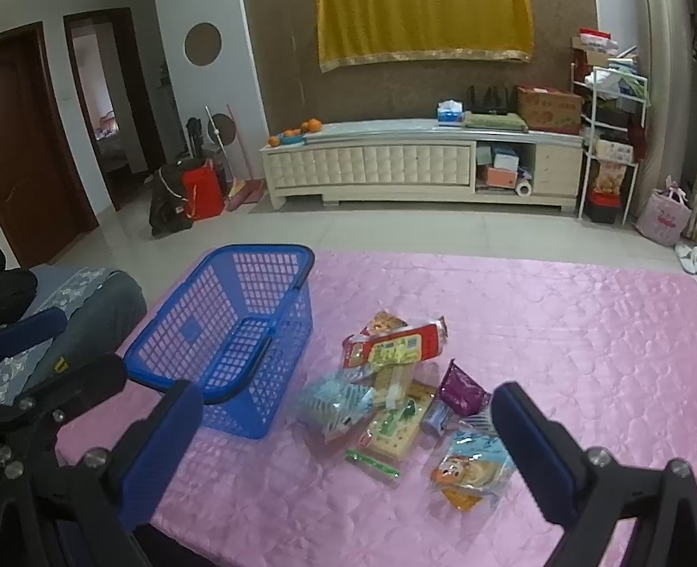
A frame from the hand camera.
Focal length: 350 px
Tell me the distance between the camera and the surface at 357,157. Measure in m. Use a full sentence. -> The surface at 357,157 sits 1.67 meters from the camera.
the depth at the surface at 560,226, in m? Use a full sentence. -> The image puts the surface at 560,226 at a depth of 1.47 meters.
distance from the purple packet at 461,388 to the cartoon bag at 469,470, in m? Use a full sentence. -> The purple packet at 461,388 and the cartoon bag at 469,470 sit about 0.11 meters from each other.
